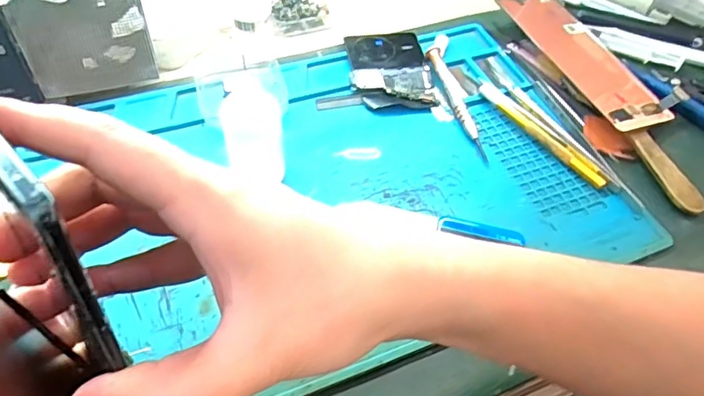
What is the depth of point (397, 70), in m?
0.41
